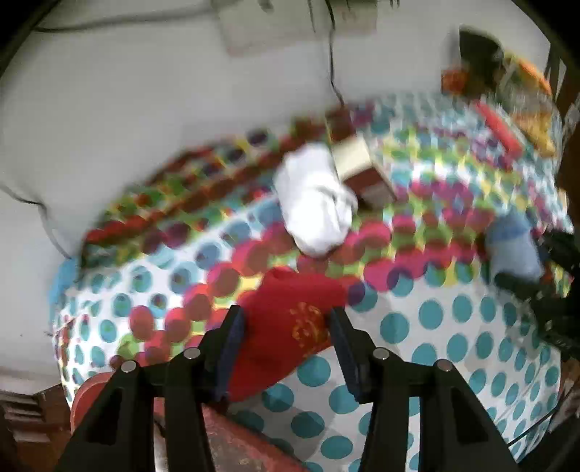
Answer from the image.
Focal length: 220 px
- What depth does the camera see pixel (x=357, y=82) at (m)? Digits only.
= 0.203
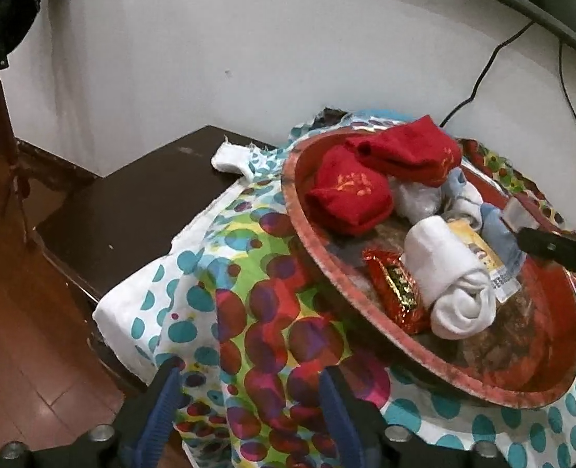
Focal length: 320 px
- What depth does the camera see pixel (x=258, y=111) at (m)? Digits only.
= 0.664
